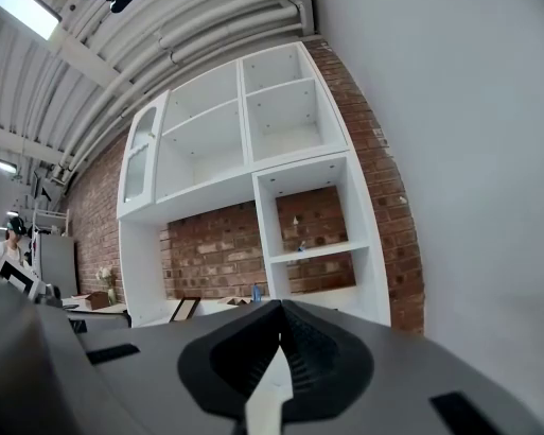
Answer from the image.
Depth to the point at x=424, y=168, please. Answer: 0.436 meters
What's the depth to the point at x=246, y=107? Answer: 0.497 meters
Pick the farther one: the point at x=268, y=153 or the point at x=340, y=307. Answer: The point at x=268, y=153
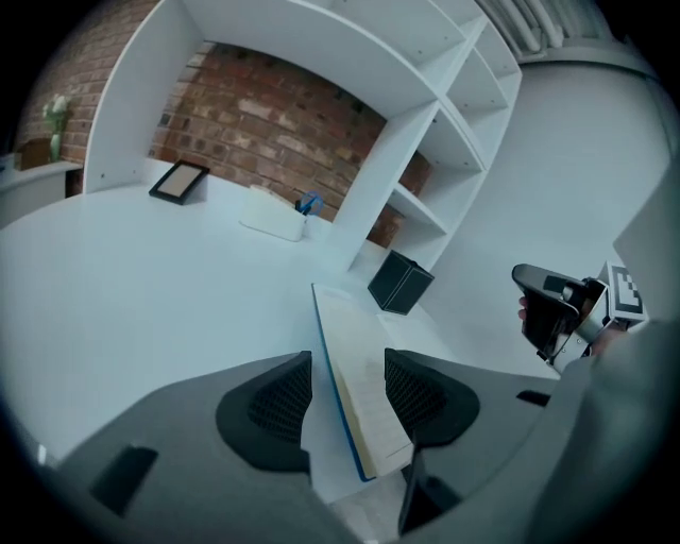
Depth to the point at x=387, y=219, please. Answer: 0.678 meters
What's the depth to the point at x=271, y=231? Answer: 0.397 meters
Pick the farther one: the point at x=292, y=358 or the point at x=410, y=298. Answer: The point at x=410, y=298
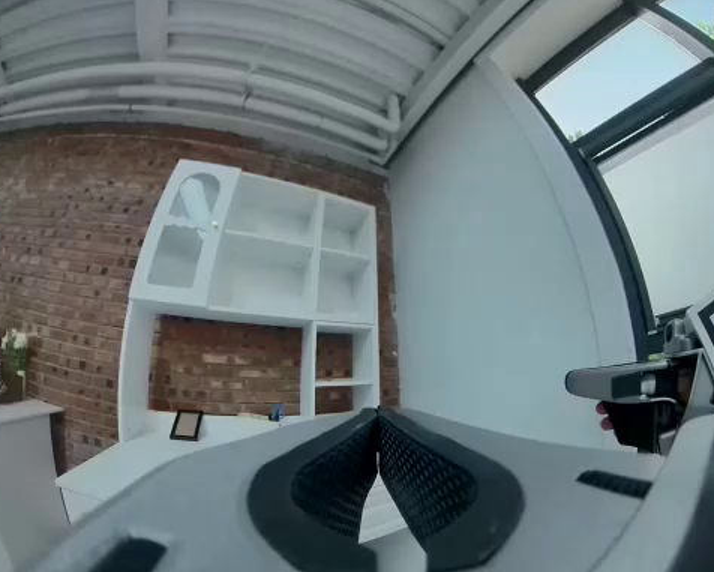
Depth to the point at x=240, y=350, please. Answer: 0.993 meters
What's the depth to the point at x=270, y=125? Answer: 1.274 meters
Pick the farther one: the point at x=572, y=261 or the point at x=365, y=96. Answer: The point at x=365, y=96
